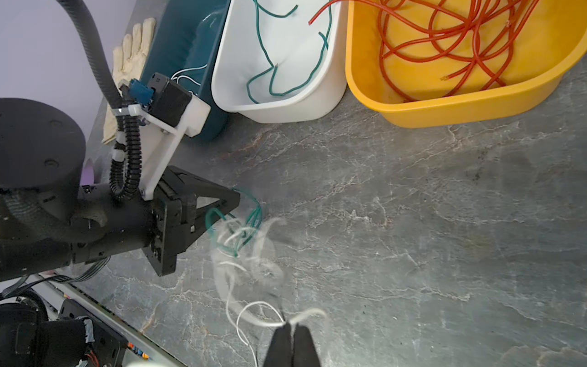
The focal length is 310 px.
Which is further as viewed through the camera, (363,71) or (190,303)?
(190,303)

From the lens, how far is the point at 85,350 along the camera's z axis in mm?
454

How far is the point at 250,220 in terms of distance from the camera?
1.205ft

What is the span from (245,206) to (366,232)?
155mm

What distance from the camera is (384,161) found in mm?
297

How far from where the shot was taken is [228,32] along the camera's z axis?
0.379 metres

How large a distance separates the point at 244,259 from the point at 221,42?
25.0 cm

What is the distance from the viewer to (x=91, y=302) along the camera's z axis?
1.674ft

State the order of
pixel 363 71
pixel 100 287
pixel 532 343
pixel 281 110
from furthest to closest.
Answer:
pixel 100 287 → pixel 281 110 → pixel 363 71 → pixel 532 343

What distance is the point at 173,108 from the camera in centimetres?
24.2

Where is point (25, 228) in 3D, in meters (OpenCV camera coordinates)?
(-0.149, 0.023, 0.169)

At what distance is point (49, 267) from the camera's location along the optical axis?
0.218 meters

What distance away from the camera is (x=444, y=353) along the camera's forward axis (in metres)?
0.238

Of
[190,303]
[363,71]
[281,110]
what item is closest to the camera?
[363,71]

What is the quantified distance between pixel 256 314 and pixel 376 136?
0.215 metres

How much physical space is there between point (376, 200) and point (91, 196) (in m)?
0.242

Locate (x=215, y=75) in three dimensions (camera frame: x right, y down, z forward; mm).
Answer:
(-94, -124, 366)

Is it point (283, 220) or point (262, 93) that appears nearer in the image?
point (283, 220)

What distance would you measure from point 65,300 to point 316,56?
56.4cm

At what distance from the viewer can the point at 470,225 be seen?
248 millimetres

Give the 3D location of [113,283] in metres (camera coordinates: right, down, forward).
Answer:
(-0.286, 0.147, 0.488)

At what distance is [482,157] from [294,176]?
0.596 feet
